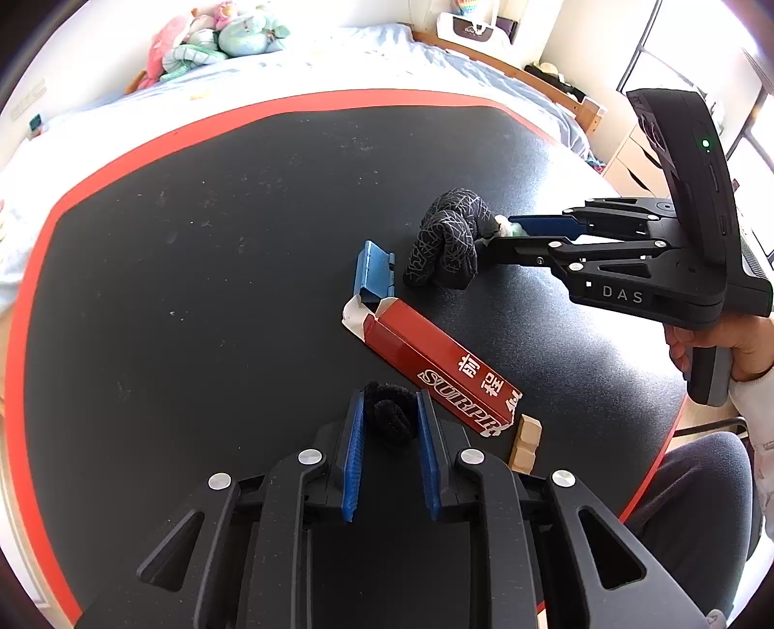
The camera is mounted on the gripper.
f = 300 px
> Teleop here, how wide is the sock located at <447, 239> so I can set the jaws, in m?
Best guess: 0.033 m.
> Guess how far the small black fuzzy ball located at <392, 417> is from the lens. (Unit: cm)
The depth is 11.5 cm.
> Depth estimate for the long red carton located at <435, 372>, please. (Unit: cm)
Close to 13.0 cm.
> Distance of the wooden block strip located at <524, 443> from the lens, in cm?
About 12.8 cm from the camera.
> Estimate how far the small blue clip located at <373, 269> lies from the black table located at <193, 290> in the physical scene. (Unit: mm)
Around 104 mm, point to point.
